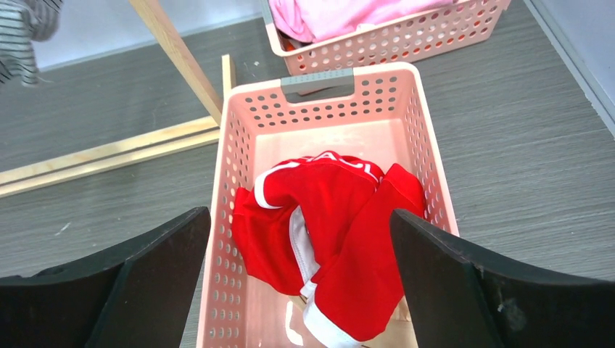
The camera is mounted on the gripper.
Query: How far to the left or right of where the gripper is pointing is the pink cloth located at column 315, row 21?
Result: Looks like 1.8 cm to the right.
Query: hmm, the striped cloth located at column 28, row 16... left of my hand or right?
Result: Easy: left.
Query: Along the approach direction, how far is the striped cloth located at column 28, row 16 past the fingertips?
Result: Around 18.1 cm forward.
